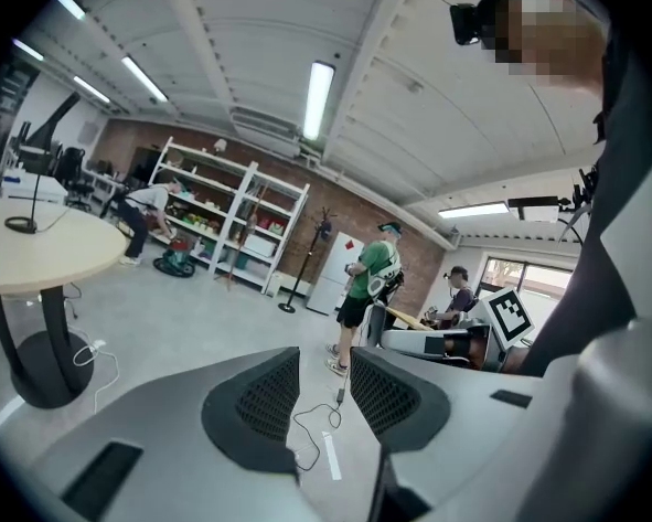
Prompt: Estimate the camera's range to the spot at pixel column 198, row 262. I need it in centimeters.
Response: In camera coordinates, the spot at pixel column 198, row 262 has a depth of 250.8 centimeters.

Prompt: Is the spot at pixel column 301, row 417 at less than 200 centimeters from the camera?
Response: Yes.

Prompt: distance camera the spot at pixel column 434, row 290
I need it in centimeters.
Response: The spot at pixel column 434, row 290 is at a depth of 388.8 centimeters.

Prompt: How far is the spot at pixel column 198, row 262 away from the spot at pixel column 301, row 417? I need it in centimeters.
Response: The vector from the spot at pixel column 198, row 262 to the spot at pixel column 301, row 417 has a length of 287.4 centimeters.

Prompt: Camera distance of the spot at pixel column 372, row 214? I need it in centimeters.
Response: The spot at pixel column 372, row 214 lies at roughly 346.8 centimeters from the camera.

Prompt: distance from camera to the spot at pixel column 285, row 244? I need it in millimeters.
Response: From where the picture was taken, the spot at pixel column 285, row 244 is about 2924 millimeters away.

